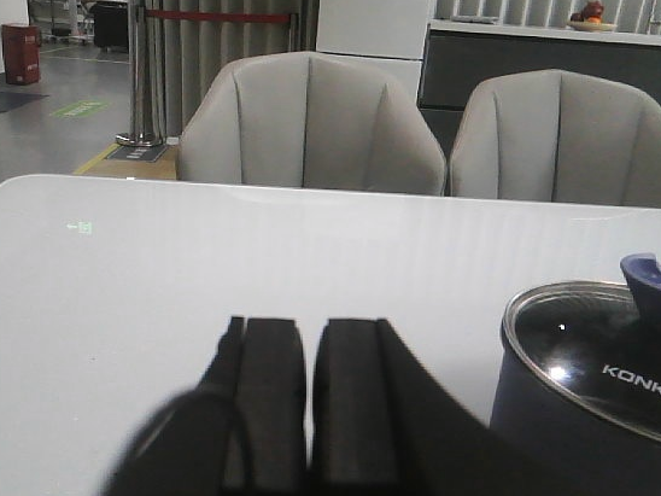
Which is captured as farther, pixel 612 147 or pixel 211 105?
pixel 612 147

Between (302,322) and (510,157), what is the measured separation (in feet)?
2.53

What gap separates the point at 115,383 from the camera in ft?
1.38

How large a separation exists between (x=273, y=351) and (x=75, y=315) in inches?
17.71

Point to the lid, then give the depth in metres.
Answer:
(600,367), 0.311 metres

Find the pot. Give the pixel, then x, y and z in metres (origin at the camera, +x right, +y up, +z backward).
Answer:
[581, 465], at (0.122, -0.105, -0.299)

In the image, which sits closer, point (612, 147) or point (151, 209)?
point (151, 209)

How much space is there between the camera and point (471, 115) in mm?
1121

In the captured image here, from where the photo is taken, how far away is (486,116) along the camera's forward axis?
1121 millimetres

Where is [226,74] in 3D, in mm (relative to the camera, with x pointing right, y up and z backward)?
(-194, 323, -1084)

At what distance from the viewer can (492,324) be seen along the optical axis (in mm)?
544

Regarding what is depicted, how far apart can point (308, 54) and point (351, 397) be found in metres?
1.13

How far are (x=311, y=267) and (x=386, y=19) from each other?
269.9 centimetres

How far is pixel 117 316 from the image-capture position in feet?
1.65

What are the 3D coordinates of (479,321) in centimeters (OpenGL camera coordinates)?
(13.5, -6.6, -54.7)

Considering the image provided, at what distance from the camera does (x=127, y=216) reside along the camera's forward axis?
702 millimetres

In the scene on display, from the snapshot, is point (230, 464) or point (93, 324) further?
point (93, 324)

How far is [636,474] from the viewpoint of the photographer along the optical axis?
0.28 m

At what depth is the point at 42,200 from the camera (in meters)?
0.72
